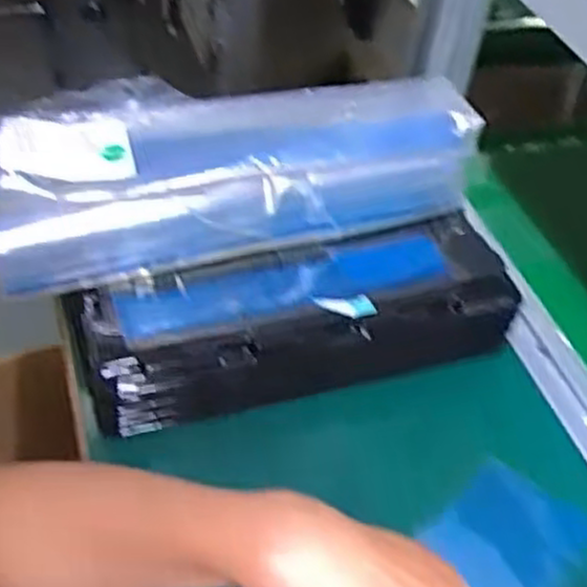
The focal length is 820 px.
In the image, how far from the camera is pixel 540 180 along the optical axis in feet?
2.823

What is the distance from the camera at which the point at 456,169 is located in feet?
1.800

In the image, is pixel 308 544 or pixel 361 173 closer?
pixel 308 544

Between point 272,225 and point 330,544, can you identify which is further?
point 272,225

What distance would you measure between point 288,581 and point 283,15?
0.903 metres

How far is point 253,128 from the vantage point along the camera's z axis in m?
0.521

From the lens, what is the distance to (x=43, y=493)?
0.409 meters

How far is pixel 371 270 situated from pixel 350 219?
0.047 m

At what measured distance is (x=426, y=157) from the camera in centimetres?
53.1

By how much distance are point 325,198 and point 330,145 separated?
35mm

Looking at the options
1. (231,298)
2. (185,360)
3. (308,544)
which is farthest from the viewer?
(231,298)

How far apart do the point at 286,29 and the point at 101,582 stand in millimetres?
878

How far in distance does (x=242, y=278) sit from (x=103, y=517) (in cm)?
20.5

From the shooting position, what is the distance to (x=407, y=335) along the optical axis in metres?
0.523

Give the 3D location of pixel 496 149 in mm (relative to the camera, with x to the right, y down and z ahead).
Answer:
(209, -149, 844)

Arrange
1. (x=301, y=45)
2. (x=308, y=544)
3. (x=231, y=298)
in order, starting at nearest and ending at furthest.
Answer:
(x=308, y=544) → (x=231, y=298) → (x=301, y=45)

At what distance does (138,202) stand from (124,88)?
9.1cm

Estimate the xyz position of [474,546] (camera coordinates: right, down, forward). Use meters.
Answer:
(0.099, 0.139, 0.459)

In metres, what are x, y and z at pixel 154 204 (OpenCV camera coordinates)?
(-0.082, -0.052, 0.482)

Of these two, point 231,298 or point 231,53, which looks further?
point 231,53

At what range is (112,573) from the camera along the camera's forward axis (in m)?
0.392

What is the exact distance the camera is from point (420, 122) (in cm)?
52.9

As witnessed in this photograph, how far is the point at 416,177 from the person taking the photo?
0.540m
